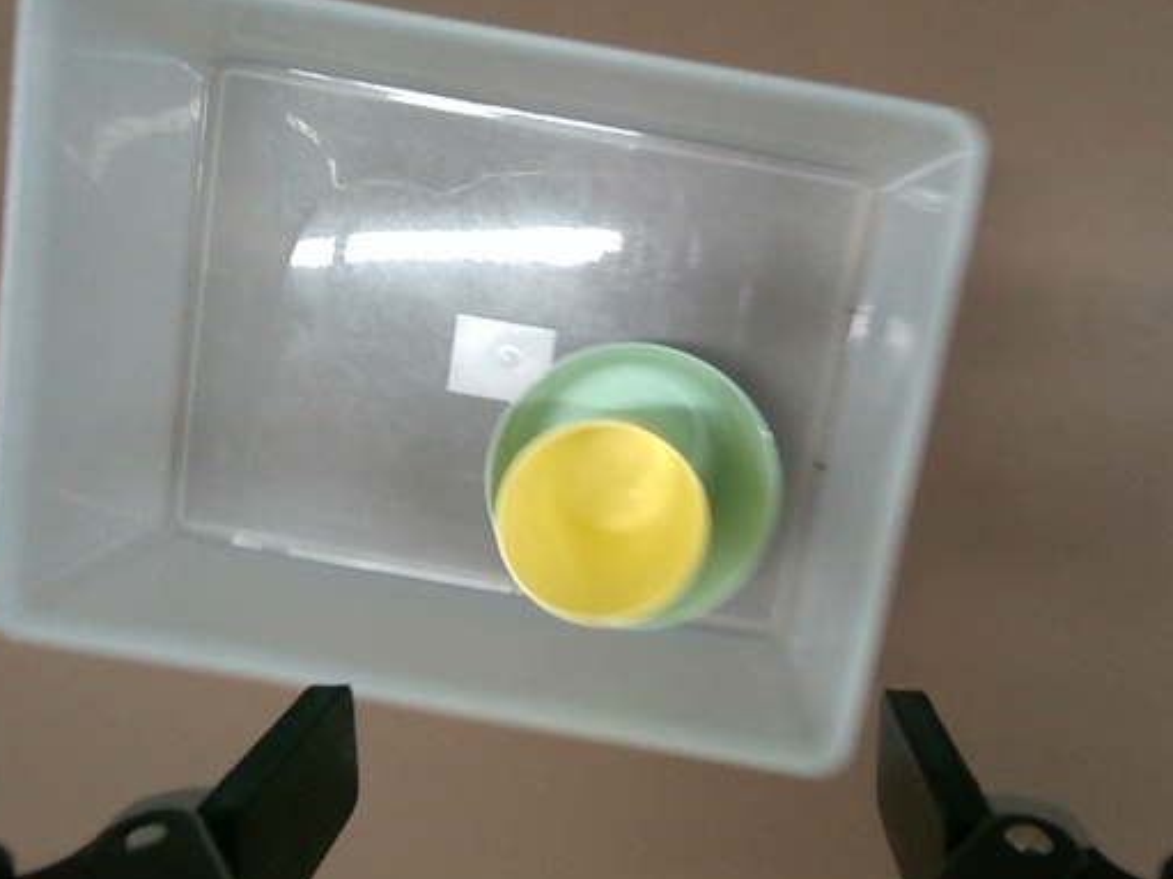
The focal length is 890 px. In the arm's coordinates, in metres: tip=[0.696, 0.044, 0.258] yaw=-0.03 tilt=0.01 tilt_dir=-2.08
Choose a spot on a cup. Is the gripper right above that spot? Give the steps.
Cup: at (632, 464)
Going straight down, the gripper lands at: (647, 533)
Offset right in the image ≈ -0.005 m
Offset up in the image ≈ 0.025 m
Image right, in the arm's axes = (cos(yaw), sin(yaw)) = (cos(-0.03), sin(-0.03)) = (1.000, -0.030)
Image up, in the arm's axes = (-sin(yaw), cos(yaw)) = (0.030, 1.000)
Move = offset right · image right + offset up · image up = -0.005 · (1.000, -0.030) + 0.025 · (0.030, 1.000) = (-0.004, 0.025) m
New position = tip + move = (0.696, 0.044) + (-0.004, 0.025) = (0.692, 0.069) m
Length of the move = √((-0.004)² + 0.025²) = 0.025 m
Lined up (within 0.02 m)? 0.025 ≥ 0.02, so no
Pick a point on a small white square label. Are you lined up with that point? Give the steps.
Small white square label: at (499, 356)
Going straight down, the gripper lands at: (647, 533)
Offset right in the image ≈ -0.069 m
Offset up in the image ≈ 0.063 m
Image right, in the arm's axes = (cos(yaw), sin(yaw)) = (cos(-0.03), sin(-0.03)) = (1.000, -0.030)
Image up, in the arm's axes = (-sin(yaw), cos(yaw)) = (0.030, 1.000)
Move = offset right · image right + offset up · image up = -0.069 · (1.000, -0.030) + 0.063 · (0.030, 1.000) = (-0.067, 0.065) m
New position = tip + move = (0.696, 0.044) + (-0.067, 0.065) = (0.629, 0.109) m
Length of the move = √((-0.067)² + 0.065²) = 0.093 m
Lined up (within 0.02 m)? 0.093 ≥ 0.02, so no
